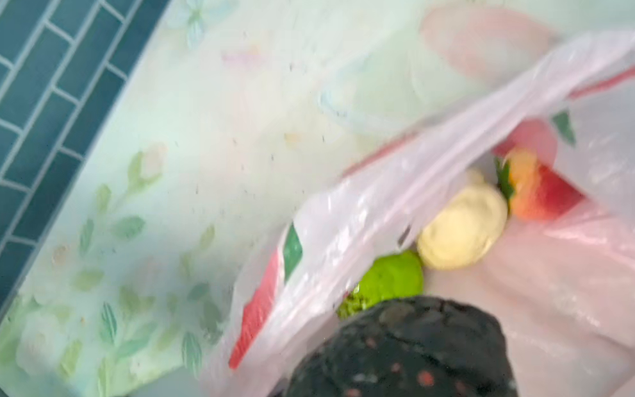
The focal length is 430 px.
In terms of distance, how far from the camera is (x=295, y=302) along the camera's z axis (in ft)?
0.587

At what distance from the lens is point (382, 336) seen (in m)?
0.078

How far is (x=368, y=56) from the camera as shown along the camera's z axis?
46.1 cm

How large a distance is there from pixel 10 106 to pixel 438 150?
0.613m

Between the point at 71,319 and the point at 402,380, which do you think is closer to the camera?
the point at 402,380

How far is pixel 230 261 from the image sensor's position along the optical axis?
46.5 cm

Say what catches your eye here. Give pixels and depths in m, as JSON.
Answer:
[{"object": "red-and-yellow fruit", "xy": [541, 190], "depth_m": 0.287}, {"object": "light green fruit", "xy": [391, 277], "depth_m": 0.317}, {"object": "cream fruit", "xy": [464, 228], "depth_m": 0.298}]

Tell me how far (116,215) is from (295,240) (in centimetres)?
44.5

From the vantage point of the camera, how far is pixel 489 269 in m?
0.334

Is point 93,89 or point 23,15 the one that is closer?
point 23,15

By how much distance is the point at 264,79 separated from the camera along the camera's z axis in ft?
1.717

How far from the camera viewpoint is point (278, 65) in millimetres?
519

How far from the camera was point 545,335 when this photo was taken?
0.299 metres

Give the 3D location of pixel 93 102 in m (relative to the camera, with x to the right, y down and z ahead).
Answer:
(-0.302, -0.125, 0.672)

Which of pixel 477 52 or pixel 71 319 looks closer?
pixel 477 52

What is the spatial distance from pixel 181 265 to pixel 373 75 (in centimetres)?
27.9

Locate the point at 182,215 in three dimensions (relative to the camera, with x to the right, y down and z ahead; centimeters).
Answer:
(-14.3, 1.8, 51.8)

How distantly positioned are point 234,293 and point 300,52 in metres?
0.258
